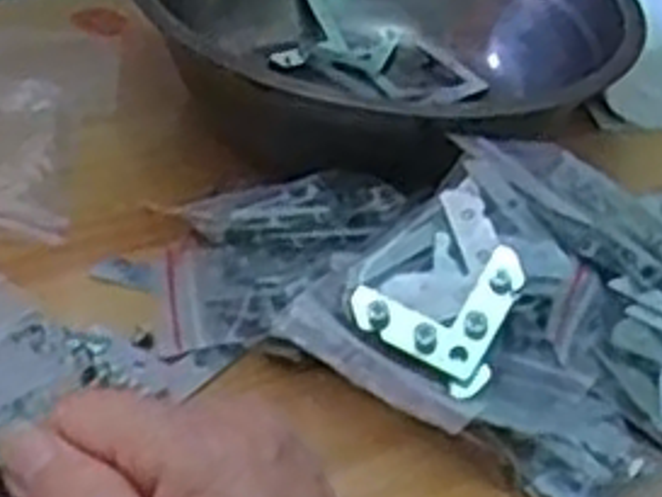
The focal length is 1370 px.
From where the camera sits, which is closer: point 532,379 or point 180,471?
point 180,471

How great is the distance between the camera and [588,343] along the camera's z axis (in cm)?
45.5

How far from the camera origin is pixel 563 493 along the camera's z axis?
421 mm

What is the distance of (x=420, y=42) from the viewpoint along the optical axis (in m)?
0.65

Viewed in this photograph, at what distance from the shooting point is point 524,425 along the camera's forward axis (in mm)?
430

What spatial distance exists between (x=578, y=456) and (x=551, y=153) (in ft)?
0.37

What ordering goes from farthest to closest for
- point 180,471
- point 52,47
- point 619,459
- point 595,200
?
point 52,47 > point 595,200 > point 619,459 > point 180,471

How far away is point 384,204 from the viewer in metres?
0.50

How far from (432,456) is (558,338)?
0.184 ft

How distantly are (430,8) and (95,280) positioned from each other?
0.24 meters

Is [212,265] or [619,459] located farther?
[212,265]

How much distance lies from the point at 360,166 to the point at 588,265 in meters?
0.11

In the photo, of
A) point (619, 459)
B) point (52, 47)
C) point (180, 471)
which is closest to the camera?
point (180, 471)

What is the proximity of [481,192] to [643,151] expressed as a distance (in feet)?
0.59

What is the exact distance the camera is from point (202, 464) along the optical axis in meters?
0.29

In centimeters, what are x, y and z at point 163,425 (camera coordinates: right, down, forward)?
(-3.7, 3.9, 30.0)

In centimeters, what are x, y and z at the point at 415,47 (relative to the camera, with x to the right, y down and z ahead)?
(4.1, -9.6, 65.5)

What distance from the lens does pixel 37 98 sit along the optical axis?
0.57 m

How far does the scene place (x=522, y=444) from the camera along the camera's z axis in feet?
1.40

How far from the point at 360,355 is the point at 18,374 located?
4.28 inches

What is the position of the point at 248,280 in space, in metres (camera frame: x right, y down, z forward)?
(-0.029, 0.011, 0.476)

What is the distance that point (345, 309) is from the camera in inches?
17.76

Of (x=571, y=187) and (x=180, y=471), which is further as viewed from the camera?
(x=571, y=187)
